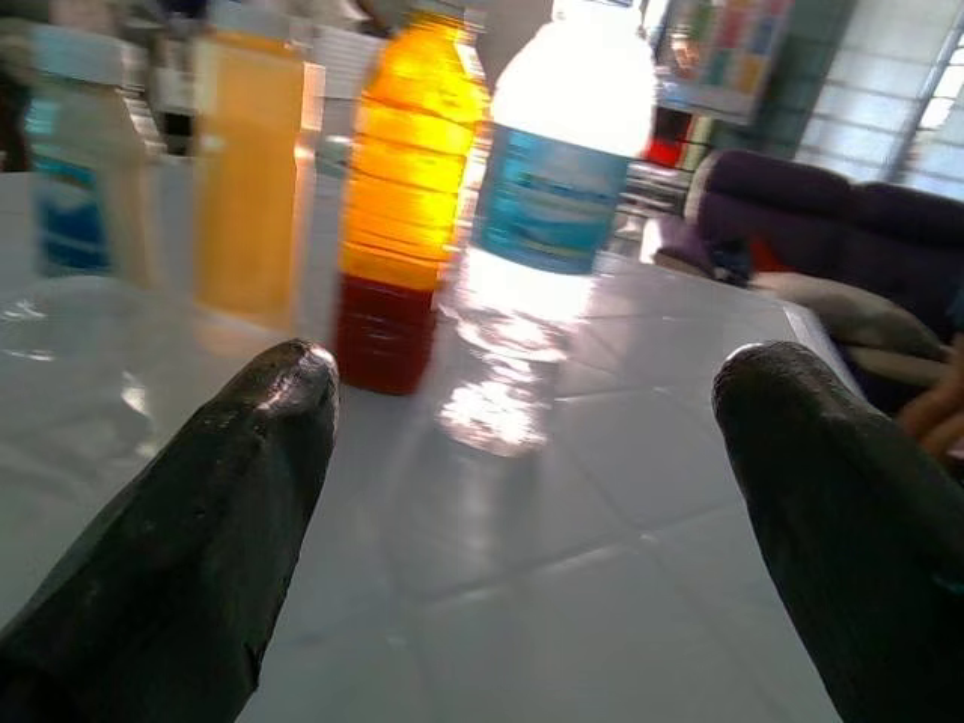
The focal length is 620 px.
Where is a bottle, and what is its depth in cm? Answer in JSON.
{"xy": [424, 106], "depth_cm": 27.4}
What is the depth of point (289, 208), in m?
0.312
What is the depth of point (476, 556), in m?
0.230
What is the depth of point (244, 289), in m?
0.319
